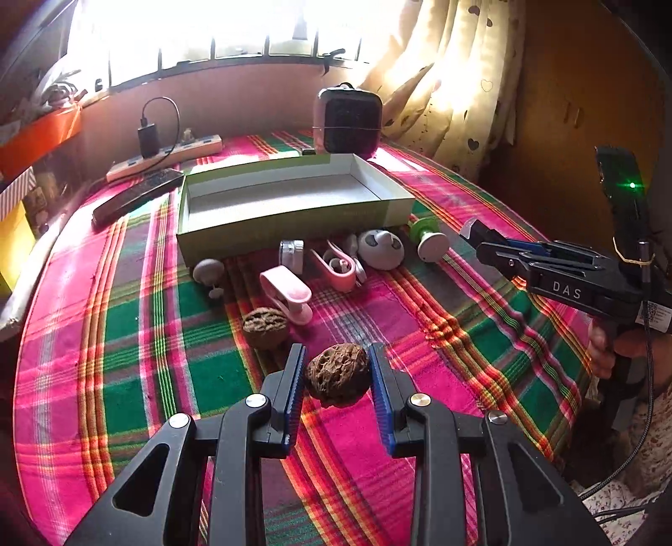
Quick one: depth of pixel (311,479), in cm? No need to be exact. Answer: 11
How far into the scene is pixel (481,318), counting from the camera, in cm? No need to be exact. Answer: 20
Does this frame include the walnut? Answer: yes
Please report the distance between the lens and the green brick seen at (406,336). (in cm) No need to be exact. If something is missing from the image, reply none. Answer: none
